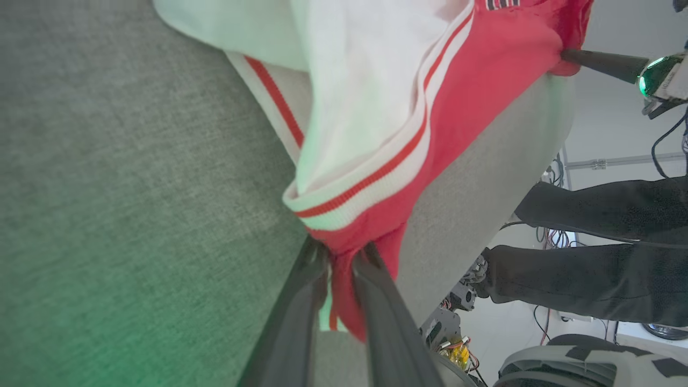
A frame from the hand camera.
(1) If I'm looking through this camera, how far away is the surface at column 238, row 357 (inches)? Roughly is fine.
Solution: Around 4 in.
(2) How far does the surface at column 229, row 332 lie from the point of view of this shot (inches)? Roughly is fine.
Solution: Around 4 in.
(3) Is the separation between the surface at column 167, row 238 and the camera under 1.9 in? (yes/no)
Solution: No.
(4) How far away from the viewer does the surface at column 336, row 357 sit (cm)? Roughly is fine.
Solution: Around 13 cm.
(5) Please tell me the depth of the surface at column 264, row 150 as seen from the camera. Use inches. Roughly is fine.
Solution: Around 4 in.
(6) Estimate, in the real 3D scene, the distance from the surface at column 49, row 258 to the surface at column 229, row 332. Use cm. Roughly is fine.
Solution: Around 6 cm.
